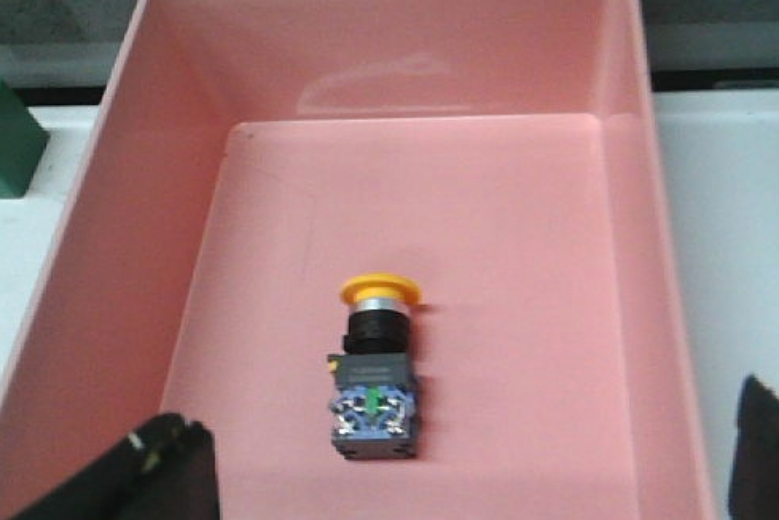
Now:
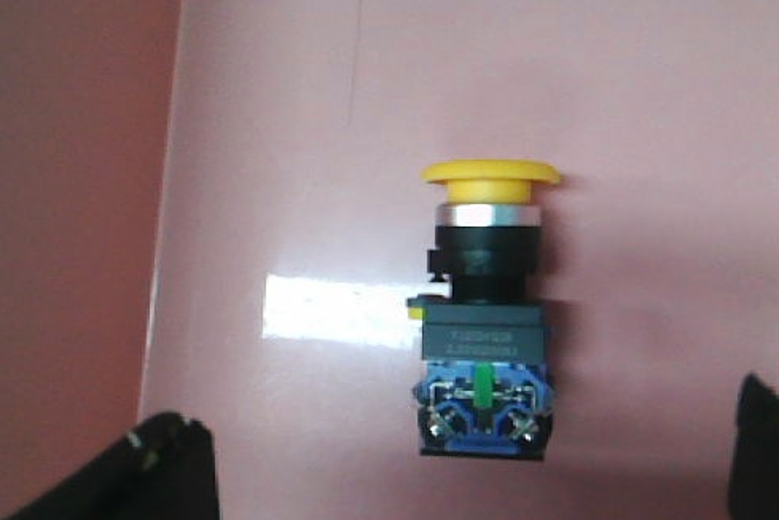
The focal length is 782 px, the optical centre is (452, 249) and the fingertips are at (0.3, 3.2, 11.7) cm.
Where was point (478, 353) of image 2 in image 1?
[369, 380]
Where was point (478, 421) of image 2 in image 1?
[367, 422]
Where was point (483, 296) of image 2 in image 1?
[373, 351]
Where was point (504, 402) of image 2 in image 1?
[383, 410]
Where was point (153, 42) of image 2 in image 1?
[190, 243]
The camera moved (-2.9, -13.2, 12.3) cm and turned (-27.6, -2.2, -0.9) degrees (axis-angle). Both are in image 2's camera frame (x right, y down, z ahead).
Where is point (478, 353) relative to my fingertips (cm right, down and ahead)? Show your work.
Same point in image 1: (369, 380)
Lens distortion: small
Without the rotation = (369, 380) rotated by (27.6, 2.2, 0.9) degrees = (398, -7)
Parallax in y = -7 - 353 = -360 px
Pixels from centre = -7 - 249 = -256 px
Depth = (focal length * move down - pixels from centre * move ahead) / parallax = (782 * (-13.2) - (-256) * 12.3) / (-360) = (-10322.4 - (-3148.8)) / (-360) = -7173.6 / (-360) = 19.9 cm
Right of the camera = (x - centre x) * depth / focal length = (478 - 452) * 19.9 / 782 = 0.7 cm
Down from the camera = (y - centre y) * depth / focal length = (353 - 249) * 19.9 / 782 = 2.6 cm
From the fingertips = (right, down, depth) - fingertips = (0.7, 2.6, 19.9) - (0.3, 3.2, 11.7) = (0.4, -0.6, 8.2) cm
Would the fingertips close on that exact spot? no
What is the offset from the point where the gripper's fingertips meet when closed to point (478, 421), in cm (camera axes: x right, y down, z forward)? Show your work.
Same point in image 1: (367, 422)
Lens distortion: small
Without the rotation = (367, 422) rotated by (27.6, 2.2, 0.9) degrees = (397, 37)
Parallax in y = 37 - 421 = -384 px
Pixels from centre = 37 - 249 = -212 px
Depth = (focal length * move down - pixels from centre * move ahead) / parallax = (782 * (-13.2) - (-212) * 12.3) / (-384) = (-10322.4 - (-2607.6)) / (-384) = -7714.8 / (-384) = 20.1 cm
Right of the camera = (x - centre x) * depth / focal length = (478 - 452) * 20.1 / 782 = 0.7 cm
Down from the camera = (y - centre y) * depth / focal length = (421 - 249) * 20.1 / 782 = 4.4 cm
From the fingertips = (right, down, depth) - fingertips = (0.7, 4.4, 20.1) - (0.3, 3.2, 11.7) = (0.4, 1.2, 8.4) cm
Would the fingertips close on that exact spot? no
